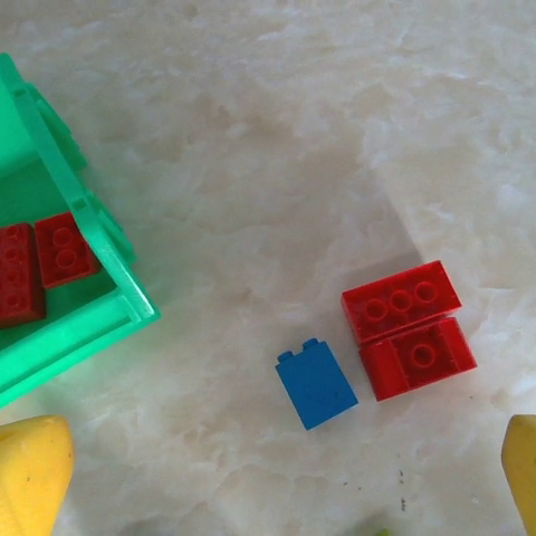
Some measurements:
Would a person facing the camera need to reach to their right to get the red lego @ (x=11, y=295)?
Yes
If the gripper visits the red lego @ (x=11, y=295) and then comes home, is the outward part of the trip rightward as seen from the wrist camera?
No
